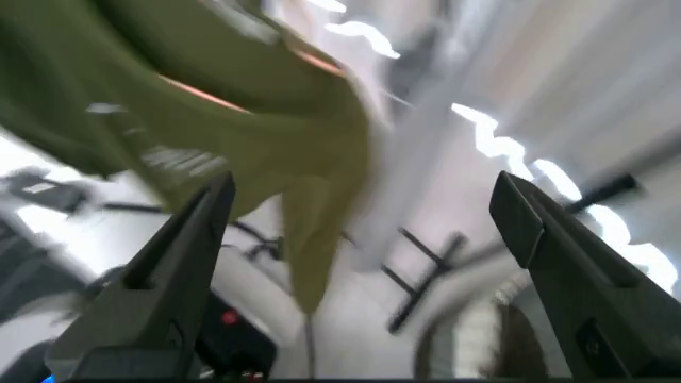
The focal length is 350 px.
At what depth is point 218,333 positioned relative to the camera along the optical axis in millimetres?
763

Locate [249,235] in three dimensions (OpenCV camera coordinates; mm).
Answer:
(-288, 148, 1107)

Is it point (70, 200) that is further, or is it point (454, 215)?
point (454, 215)

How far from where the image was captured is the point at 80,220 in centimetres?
104.8

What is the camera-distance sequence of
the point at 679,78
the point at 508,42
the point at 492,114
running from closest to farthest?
the point at 679,78, the point at 508,42, the point at 492,114

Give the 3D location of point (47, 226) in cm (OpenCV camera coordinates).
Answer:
(-88.4, 11.1, 102.2)

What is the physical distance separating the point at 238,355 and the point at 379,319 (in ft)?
1.501

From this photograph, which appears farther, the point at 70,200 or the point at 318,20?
the point at 318,20

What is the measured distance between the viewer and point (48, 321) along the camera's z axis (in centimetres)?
30.2

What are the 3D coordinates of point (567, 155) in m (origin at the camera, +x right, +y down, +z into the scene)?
(0.852, -0.126, 1.268)

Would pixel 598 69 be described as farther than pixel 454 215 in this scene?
No

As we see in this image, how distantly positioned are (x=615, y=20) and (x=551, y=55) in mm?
184

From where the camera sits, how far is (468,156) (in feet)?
4.435

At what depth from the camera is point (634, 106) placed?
0.994 meters

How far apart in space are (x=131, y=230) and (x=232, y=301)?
50.2cm

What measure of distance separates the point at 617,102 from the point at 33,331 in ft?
4.496

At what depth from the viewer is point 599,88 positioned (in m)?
1.017

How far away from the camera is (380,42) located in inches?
59.23

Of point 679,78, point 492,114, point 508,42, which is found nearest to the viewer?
point 679,78

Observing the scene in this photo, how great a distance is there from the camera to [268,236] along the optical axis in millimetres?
1112

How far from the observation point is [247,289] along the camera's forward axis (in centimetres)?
80.6

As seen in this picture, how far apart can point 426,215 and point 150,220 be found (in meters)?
0.920

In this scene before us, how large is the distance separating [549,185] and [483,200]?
1.017 ft
